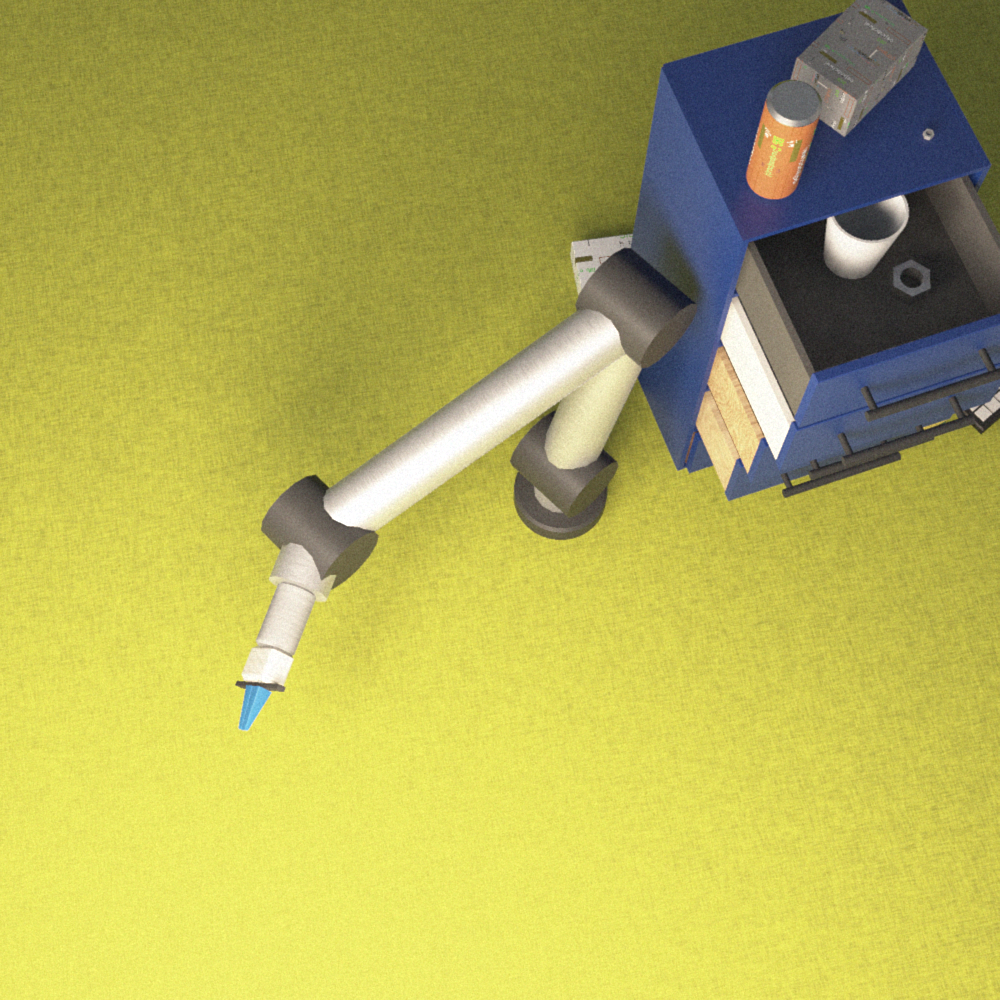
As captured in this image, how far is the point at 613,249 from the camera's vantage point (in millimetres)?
2349

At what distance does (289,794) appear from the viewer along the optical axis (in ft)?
6.875

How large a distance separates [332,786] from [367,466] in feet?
1.363

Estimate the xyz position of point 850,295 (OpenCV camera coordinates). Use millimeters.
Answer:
(371, -216, 1840)

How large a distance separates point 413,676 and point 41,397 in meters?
0.624

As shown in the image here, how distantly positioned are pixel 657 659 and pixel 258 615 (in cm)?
50.2

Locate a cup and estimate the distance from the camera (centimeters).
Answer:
(863,225), 184.9 centimeters

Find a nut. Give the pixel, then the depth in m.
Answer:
(913, 273), 1.840 m

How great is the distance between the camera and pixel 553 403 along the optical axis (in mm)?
1926

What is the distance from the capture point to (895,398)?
1.808 meters

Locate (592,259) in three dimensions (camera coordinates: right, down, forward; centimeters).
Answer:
(12.5, -32.4, 234.2)

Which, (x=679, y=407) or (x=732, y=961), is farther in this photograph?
(x=679, y=407)

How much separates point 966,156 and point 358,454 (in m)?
0.873

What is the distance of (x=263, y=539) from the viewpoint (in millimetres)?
2220

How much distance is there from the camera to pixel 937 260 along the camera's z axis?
1858mm

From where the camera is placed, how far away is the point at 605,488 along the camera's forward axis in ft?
7.281

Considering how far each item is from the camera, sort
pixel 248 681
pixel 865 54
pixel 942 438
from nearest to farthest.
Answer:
pixel 865 54 < pixel 248 681 < pixel 942 438

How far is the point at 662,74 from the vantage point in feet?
5.958
